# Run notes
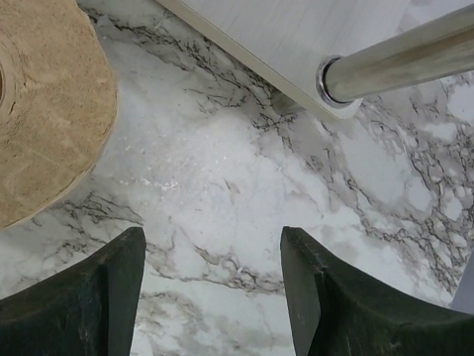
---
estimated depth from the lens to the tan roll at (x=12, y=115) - 13.5 centimeters
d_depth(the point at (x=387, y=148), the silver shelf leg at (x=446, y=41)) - 18.0 centimeters
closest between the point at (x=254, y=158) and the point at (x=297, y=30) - the point at (x=297, y=30)
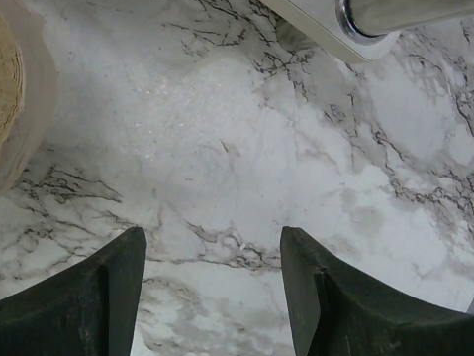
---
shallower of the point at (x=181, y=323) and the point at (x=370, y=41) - the point at (x=370, y=41)
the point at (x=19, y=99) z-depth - 9.3 centimeters
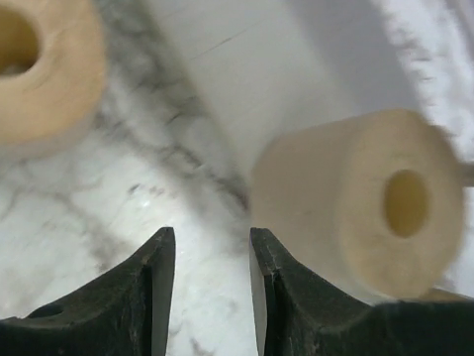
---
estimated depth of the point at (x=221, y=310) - 37.1 centimeters
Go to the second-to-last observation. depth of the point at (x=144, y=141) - 20.8 centimeters
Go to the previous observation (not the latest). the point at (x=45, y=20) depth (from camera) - 18.2 centimeters
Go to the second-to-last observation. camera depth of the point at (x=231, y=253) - 23.8 centimeters
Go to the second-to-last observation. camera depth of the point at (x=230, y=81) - 21.8 centimeters
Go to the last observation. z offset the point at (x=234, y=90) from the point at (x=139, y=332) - 22.7 centimeters
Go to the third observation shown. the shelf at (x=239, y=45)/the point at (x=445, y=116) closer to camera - the shelf at (x=239, y=45)
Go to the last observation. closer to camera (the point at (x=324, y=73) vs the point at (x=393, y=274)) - the point at (x=393, y=274)
